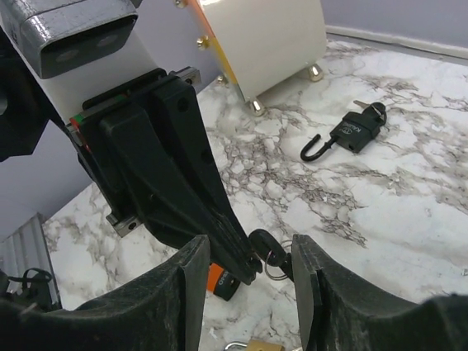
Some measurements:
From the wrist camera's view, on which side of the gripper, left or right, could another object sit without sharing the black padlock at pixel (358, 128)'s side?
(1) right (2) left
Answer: 2
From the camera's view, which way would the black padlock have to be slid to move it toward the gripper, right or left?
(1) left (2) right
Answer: 1
